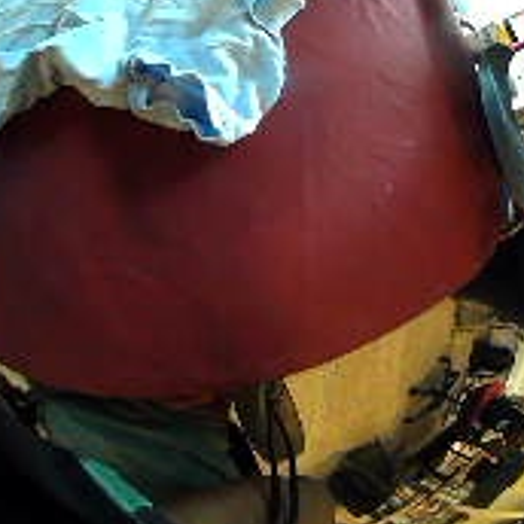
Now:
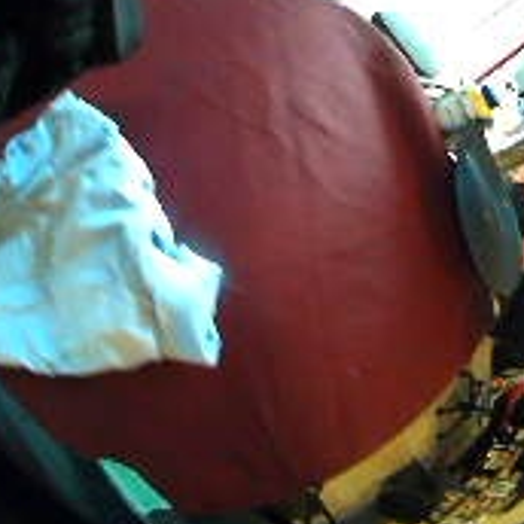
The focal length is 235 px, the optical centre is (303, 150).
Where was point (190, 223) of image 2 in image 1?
out of view
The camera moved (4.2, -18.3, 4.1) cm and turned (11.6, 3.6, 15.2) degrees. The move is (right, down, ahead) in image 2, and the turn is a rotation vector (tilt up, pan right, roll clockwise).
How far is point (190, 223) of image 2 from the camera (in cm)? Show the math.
Same point in image 1: out of view, so can't triangulate
Depth by eye: about 18.9 cm
